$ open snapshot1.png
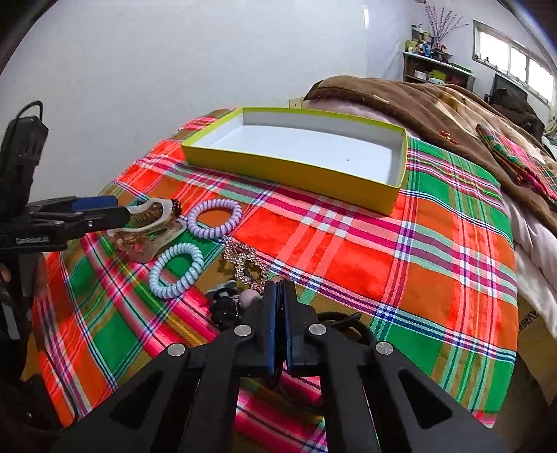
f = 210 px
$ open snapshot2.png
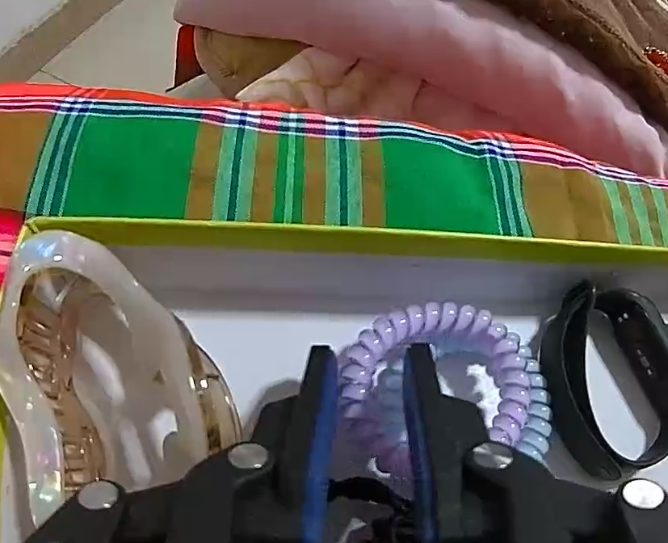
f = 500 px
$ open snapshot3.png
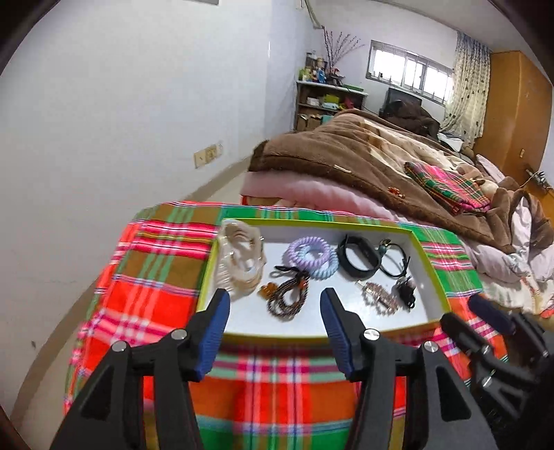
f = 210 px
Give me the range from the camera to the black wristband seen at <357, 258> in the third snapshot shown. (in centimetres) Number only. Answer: 27.4
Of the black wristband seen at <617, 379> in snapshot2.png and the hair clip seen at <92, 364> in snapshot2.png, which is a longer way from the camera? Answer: black wristband
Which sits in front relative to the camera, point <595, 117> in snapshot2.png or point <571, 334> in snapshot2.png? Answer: point <571, 334> in snapshot2.png
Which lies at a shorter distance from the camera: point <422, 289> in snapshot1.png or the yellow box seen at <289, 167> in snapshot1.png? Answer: point <422, 289> in snapshot1.png
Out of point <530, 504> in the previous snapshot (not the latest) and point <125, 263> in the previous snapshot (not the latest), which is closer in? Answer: point <530, 504> in the previous snapshot (not the latest)
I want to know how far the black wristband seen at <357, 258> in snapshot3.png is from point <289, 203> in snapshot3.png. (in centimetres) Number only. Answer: 24.9
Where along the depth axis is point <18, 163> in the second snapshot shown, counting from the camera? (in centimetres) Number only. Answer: 14.7
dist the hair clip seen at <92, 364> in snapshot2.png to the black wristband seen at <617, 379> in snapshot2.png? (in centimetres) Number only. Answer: 16.9
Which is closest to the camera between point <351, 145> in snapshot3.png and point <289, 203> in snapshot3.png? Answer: point <289, 203> in snapshot3.png
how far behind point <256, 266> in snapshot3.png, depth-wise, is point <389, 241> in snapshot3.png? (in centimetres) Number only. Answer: 6.2
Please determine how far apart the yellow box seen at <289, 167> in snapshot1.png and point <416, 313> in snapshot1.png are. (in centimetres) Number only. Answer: 16.5
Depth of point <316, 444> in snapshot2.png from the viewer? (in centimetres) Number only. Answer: 8.5
